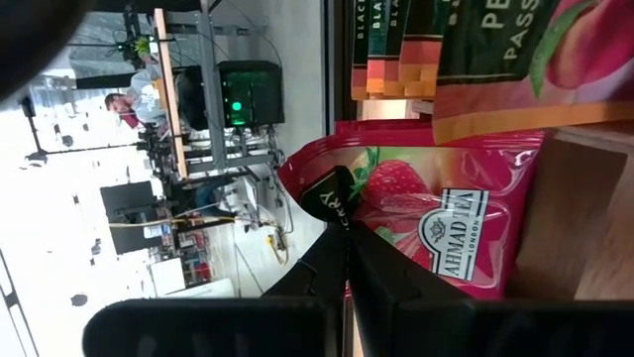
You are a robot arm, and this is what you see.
What's the 3D distance the spot at <118, 64> to the strawberry-red tea sachet @ <426, 214>?
Options: 7.94 metres | 3.98 metres
Answer:
3.98 metres
Depth reading at the strawberry-red tea sachet @ <426, 214>?
Options: 0.10 metres | 0.20 metres | 0.28 metres | 0.14 metres
Answer:
0.10 metres
Say whether the spot at <118, 64> sits closer to the lens than the spot at <362, 276> does.
Options: Yes | No
Answer:
No
The spot at <274, 124> from the spot at <296, 29>, distance?
Options: 1.52 metres | 0.49 metres | 0.28 metres | 0.87 metres
Answer:
0.87 metres
Estimate the distance between the camera and the spot at <27, 158>.
Options: 2.76 metres | 4.19 metres
Answer:
2.76 metres
